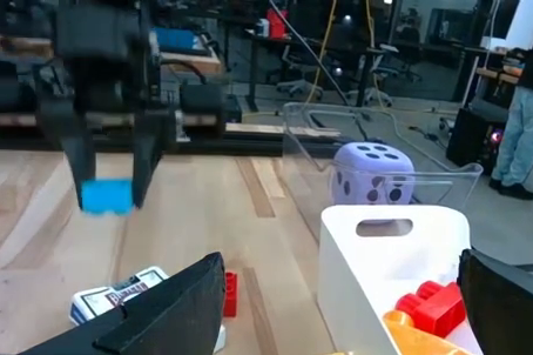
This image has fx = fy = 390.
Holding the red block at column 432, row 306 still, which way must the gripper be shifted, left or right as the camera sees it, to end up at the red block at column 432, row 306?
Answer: right
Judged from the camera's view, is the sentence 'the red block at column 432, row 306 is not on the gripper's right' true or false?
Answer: false
